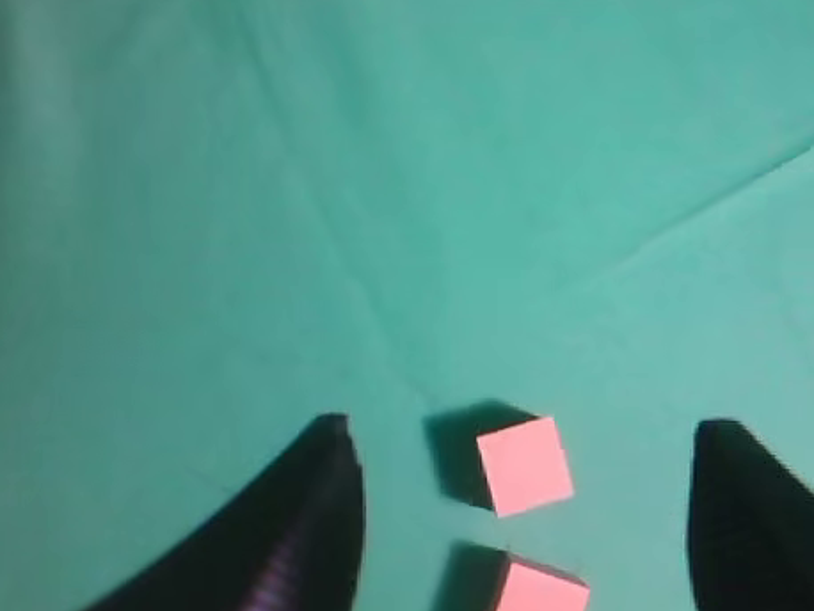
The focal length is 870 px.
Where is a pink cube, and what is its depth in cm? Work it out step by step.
Location: (523, 455)
Endpoints: (513, 427), (537, 507)
Size in pixels = sqrt((537 - 513)^2 + (507 - 427)^2) = 84 px
Physical size: about 3.1 cm
Depth = focal length * physical size / size in pixels = 870 * 3.1 / 84 = 32.1 cm
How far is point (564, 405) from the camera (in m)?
0.371
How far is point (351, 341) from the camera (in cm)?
36.8
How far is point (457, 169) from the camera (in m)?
0.391
